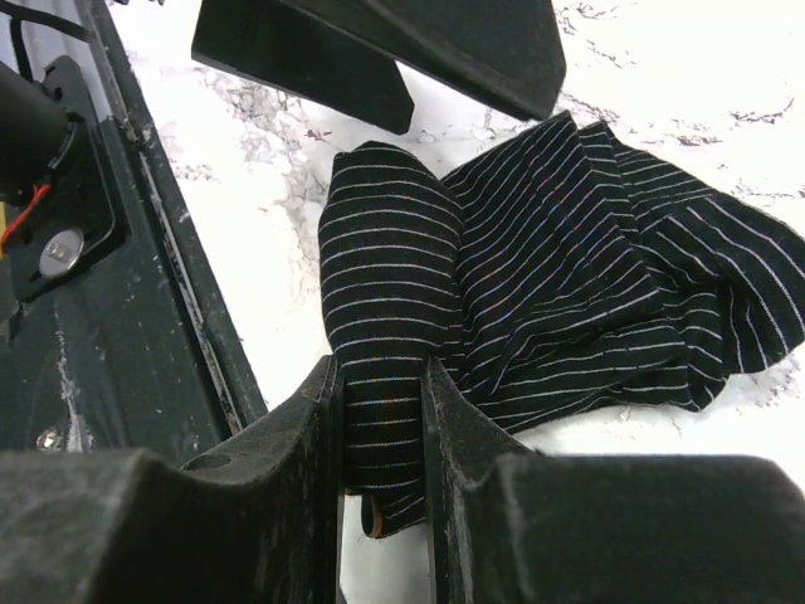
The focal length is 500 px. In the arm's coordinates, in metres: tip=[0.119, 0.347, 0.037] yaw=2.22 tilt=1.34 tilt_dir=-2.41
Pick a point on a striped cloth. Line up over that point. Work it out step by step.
Striped cloth: pixel (574, 276)
Where the gripper would land: (387, 370)
Offset right in the image ≈ 0.057 m
Offset up in the image ≈ 0.024 m
Image right, in the arm's axes = (cos(yaw), sin(yaw)) = (cos(2.22), sin(2.22)) = (-0.605, 0.797)
Image up, in the arm's axes = (-sin(yaw), cos(yaw)) = (-0.797, -0.605)
Move = offset right × image right + offset up × image up = 0.057 × (-0.605, 0.797) + 0.024 × (-0.797, -0.605) = (-0.054, 0.031) m
Target = tip + move = (0.119, 0.347) + (-0.054, 0.031) = (0.065, 0.378) m
Distance to move = √((-0.054)² + 0.031²) = 0.062 m
Lined up already (within 0.02 m)? 0.062 ≥ 0.02, so no
